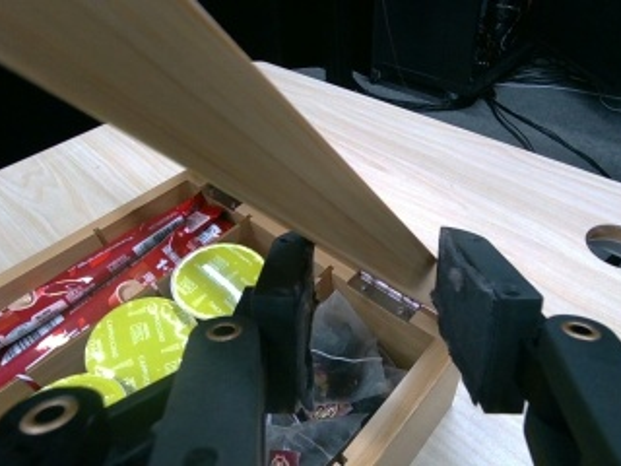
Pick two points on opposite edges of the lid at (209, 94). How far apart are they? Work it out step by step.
Actual size ≈ 1.6 cm
Opposite edges: (173, 158), (237, 47)
Apparent size = √((237 - 173)² + (158 - 47)²) = 128 px
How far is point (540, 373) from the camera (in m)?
0.068
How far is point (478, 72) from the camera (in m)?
1.701
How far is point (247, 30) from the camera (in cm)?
150.2
